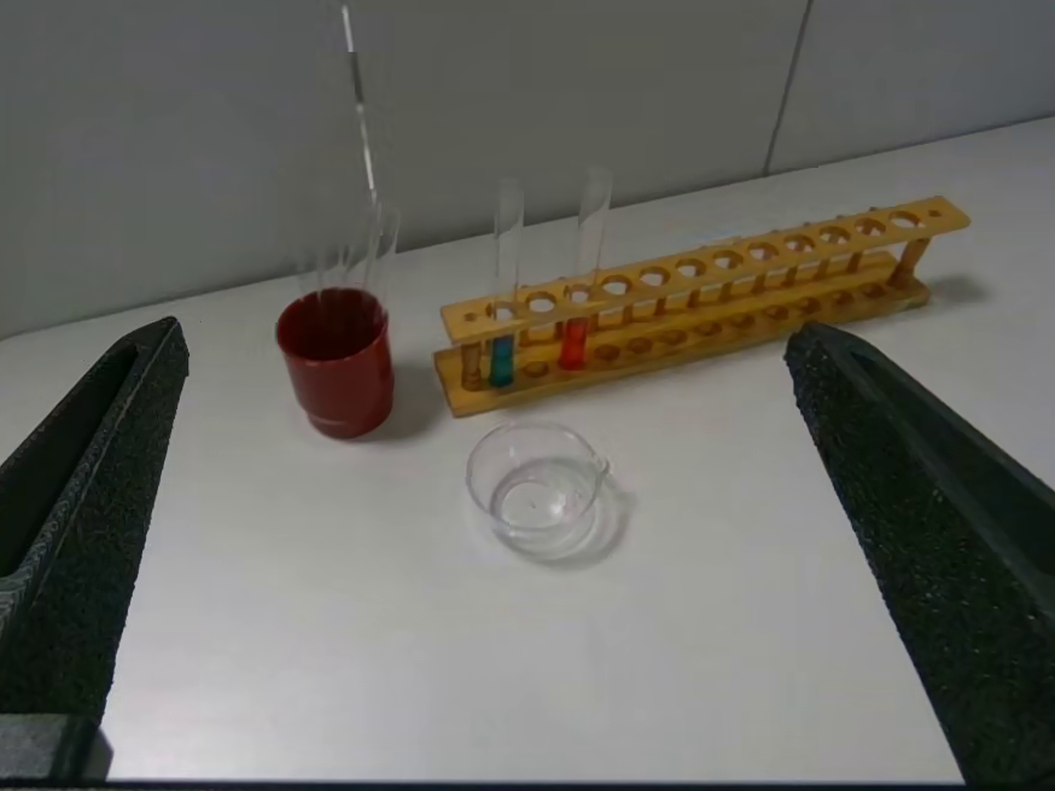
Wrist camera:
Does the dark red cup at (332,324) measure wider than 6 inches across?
No.
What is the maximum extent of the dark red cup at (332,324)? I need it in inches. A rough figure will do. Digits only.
4
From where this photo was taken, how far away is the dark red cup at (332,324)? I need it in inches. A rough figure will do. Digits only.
23
